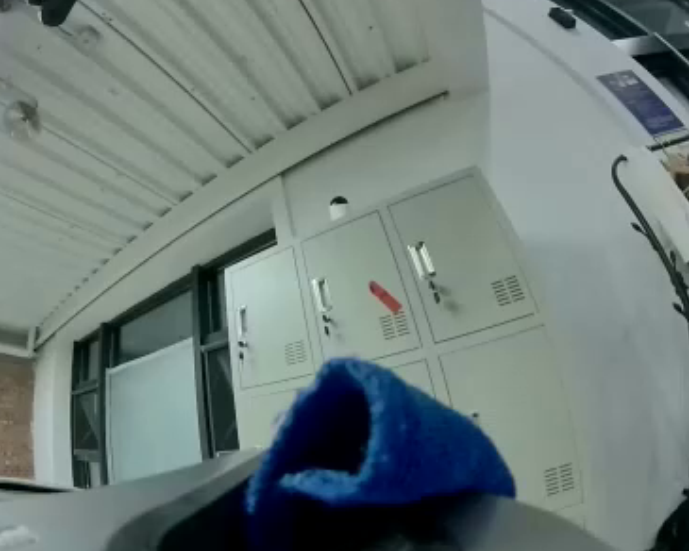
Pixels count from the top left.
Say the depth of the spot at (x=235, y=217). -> about 1.84 metres
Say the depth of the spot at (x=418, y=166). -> about 1.45 metres
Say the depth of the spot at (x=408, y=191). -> about 0.86 metres
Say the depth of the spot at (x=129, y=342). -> about 2.32 metres
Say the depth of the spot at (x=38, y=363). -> about 2.53 metres
